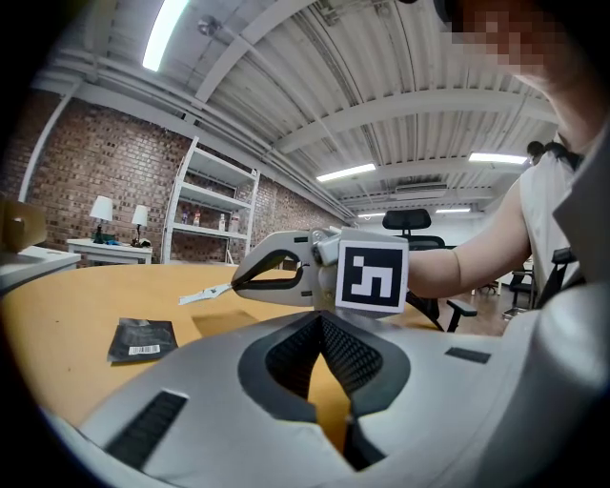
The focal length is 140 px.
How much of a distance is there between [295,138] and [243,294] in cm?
270.9

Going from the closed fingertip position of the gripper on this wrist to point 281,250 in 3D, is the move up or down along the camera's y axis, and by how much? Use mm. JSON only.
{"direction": "up", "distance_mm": 41}

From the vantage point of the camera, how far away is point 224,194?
2.062 metres

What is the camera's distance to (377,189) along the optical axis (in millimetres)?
4324

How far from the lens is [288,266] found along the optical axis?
10.503 ft

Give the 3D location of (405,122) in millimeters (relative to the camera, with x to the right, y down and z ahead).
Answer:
(1455, -1909, 1744)

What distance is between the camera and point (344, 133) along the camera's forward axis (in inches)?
88.88

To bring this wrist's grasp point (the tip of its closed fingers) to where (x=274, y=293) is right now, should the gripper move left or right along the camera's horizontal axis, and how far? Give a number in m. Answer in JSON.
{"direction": "left", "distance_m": 0.056}

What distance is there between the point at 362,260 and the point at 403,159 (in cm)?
369.9

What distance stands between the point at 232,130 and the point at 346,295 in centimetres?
274.0

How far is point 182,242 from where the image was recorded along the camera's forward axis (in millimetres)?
1542

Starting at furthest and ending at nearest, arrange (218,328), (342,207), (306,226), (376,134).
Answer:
1. (342,207)
2. (306,226)
3. (376,134)
4. (218,328)

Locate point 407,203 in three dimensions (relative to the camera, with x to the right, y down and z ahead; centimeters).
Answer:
(315.5, -123.0, 446.6)

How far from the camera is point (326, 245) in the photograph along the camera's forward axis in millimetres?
129

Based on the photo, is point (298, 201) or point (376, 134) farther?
point (298, 201)

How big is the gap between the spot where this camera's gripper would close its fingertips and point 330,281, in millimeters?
32

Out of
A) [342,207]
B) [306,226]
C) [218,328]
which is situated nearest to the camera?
[218,328]

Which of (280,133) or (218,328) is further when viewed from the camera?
(280,133)

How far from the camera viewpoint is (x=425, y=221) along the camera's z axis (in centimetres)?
90.4

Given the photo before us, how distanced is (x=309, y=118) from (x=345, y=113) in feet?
2.063

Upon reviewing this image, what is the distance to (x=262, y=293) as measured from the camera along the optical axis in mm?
154

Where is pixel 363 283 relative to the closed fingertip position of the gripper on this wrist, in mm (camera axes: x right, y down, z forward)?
(32, -15, 6)

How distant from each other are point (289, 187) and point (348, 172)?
1.486 meters

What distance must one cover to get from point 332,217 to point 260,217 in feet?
9.923

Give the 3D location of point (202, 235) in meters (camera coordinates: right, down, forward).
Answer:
(-1.662, -0.043, 1.783)

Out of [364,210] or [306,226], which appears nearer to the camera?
[306,226]

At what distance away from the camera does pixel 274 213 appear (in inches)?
116.13
